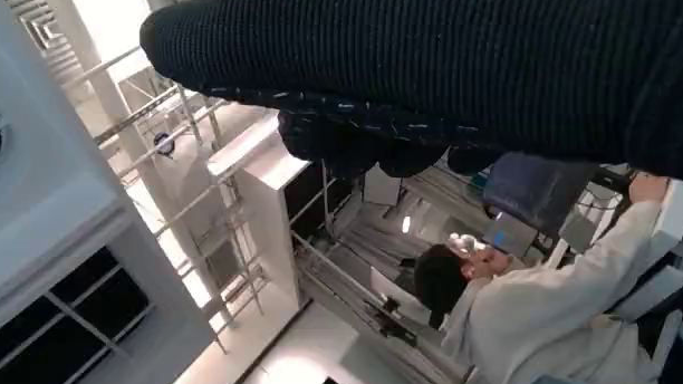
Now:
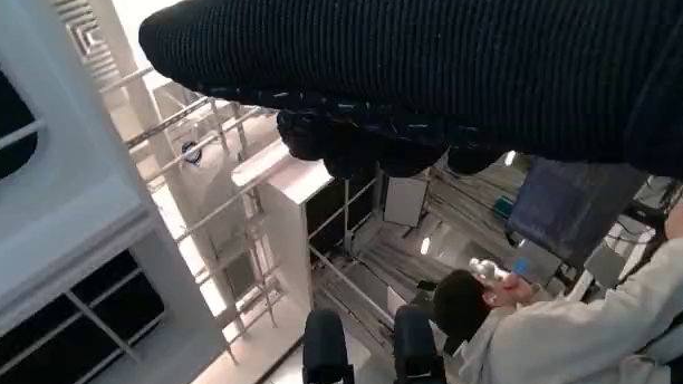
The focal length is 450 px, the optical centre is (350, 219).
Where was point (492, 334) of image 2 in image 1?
[471, 305]
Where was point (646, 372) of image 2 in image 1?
[616, 330]
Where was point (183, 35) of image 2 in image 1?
on the gripper
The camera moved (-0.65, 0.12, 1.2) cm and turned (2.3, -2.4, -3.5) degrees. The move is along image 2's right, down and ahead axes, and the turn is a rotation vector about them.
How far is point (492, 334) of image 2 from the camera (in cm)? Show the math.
Same point in image 1: (471, 305)
Lens distortion: small
Corrected for the turn = (471, 305) rotated by (-2.3, 2.4, 3.5) degrees = (486, 333)
Shift in x = 486 - 492 = -6 px, too small to triangulate
Estimated depth ≈ 104.1 cm
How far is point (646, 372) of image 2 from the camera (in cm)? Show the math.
Same point in image 1: (616, 330)
Lens distortion: small
Corrected for the turn = (616, 330) rotated by (-2.3, 2.4, 3.5) degrees = (637, 370)
Shift in x = 637 - 646 = -9 px, too small to triangulate
Estimated depth ≈ 97.2 cm
